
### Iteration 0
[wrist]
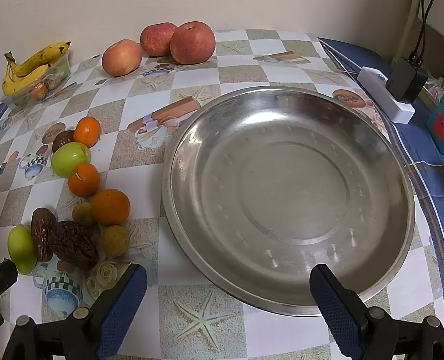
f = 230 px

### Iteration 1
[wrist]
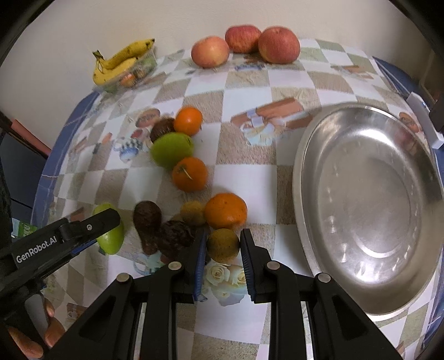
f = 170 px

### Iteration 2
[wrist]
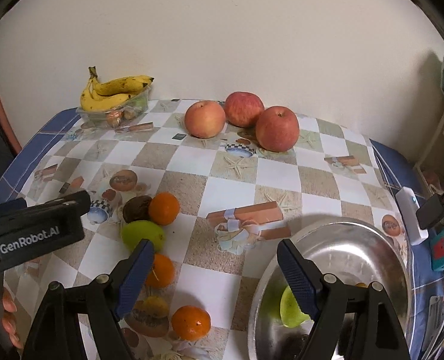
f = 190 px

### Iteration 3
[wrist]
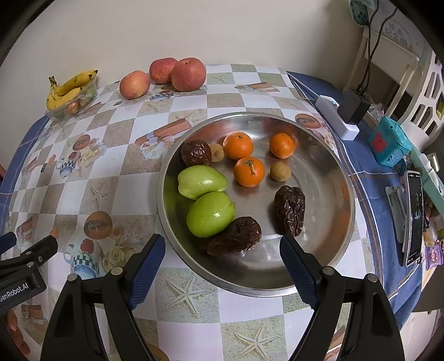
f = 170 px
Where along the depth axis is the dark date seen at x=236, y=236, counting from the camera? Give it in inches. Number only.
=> 6.0
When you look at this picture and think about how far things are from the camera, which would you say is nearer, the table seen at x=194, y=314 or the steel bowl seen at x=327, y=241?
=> table
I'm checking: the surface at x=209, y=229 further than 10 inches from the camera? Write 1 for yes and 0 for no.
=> 0
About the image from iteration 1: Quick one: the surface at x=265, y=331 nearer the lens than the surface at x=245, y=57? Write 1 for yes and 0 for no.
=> 1
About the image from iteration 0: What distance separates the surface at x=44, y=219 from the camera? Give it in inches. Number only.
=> 6.8
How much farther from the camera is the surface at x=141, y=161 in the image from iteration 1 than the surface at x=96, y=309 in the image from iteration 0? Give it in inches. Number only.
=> 6.0
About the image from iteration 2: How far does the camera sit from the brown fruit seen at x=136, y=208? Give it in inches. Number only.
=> 7.8
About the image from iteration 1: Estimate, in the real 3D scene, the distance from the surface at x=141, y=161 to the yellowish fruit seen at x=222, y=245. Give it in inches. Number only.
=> 6.7
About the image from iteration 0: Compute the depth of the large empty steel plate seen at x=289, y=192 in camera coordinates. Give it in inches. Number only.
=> 8.0
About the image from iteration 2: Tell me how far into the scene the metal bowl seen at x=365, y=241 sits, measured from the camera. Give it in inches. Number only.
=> 7.1
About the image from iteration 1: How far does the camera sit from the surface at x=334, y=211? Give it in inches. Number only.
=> 5.3
